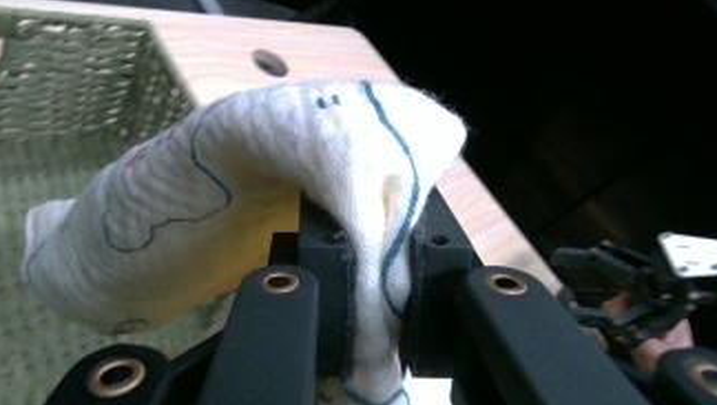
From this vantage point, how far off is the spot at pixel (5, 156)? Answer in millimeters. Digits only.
319
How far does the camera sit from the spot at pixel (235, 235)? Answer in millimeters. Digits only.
136
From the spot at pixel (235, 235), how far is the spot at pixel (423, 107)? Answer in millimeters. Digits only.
68
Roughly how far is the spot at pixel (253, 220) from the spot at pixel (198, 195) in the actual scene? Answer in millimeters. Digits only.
17
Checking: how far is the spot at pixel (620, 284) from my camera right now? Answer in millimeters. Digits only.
574
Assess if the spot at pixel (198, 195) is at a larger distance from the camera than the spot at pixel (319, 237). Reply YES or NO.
YES
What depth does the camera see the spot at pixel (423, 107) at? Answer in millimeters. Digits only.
97
